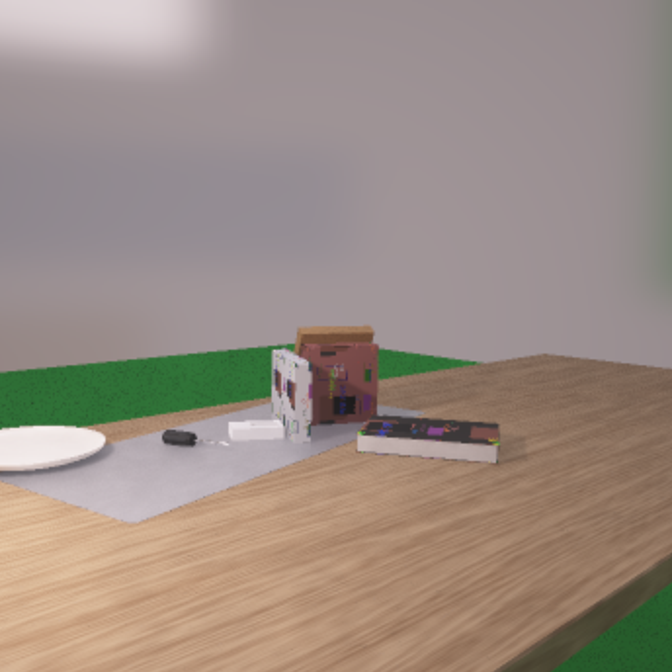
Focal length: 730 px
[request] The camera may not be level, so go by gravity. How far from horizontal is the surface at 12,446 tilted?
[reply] 2°.
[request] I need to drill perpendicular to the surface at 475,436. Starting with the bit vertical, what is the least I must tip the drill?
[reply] 2°.
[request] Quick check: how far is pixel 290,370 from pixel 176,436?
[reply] 18.1cm.
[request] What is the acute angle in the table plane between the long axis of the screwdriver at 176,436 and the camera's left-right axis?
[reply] 19°.
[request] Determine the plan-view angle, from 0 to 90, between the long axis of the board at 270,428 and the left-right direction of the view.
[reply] 14°.
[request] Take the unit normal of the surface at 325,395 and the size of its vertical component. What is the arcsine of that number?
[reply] 0°.
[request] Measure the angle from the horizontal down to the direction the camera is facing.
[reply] 6°.
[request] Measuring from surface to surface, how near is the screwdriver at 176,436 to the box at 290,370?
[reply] 9.5cm.
